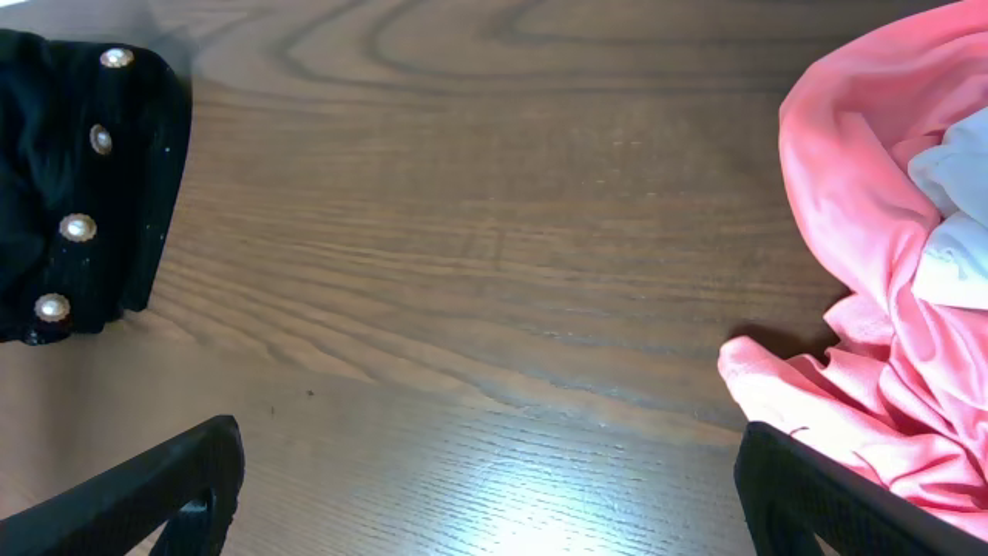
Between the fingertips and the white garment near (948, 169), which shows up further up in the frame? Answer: the white garment near (948, 169)
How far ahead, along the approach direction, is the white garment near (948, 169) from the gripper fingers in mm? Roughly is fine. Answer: 130 mm
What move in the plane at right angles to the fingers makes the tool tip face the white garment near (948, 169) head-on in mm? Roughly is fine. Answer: 185 mm right, 27 mm up
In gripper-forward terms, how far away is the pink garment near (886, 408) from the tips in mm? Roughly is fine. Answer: 99 mm
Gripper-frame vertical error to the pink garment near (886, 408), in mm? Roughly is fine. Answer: 69 mm down
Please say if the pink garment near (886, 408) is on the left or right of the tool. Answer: right
